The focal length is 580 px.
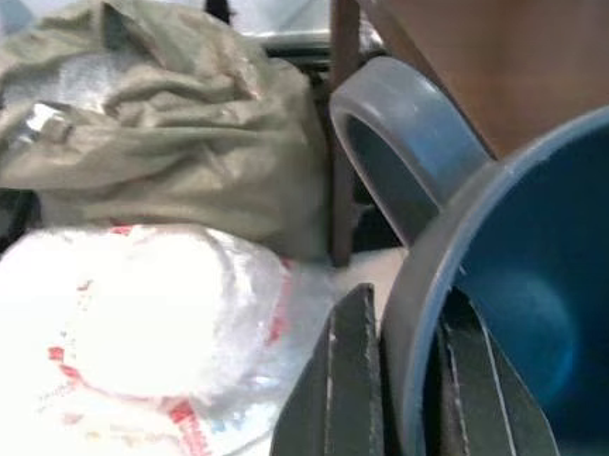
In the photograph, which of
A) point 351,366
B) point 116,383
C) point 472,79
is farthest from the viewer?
point 116,383

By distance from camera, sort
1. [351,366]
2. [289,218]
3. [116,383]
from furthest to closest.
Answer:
[289,218], [116,383], [351,366]

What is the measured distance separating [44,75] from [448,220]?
41.68 inches

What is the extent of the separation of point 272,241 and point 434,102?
0.927 meters

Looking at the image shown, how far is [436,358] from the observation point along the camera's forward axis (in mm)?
75

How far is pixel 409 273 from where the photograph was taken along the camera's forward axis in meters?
0.081

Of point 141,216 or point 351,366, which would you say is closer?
point 351,366

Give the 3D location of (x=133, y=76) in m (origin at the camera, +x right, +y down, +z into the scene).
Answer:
(-0.271, -0.242, 0.947)

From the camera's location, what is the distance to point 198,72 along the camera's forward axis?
1056mm

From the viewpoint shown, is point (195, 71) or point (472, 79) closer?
point (472, 79)

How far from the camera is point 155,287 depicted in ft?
2.667

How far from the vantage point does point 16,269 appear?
2.967 feet

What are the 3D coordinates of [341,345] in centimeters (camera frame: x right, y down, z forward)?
(0.5, 1.6, 7.8)

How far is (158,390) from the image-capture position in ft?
2.633

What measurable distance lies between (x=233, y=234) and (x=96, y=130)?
0.858 feet

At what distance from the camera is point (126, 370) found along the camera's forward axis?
0.794m

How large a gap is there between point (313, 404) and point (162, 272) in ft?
2.556

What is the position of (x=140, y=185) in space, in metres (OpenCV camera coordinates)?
(-0.251, -0.066, 0.914)

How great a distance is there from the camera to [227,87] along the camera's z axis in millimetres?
964

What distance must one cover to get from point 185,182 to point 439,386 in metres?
0.871

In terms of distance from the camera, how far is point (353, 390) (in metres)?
0.071

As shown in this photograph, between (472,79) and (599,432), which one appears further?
(472,79)

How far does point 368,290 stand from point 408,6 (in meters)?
0.539
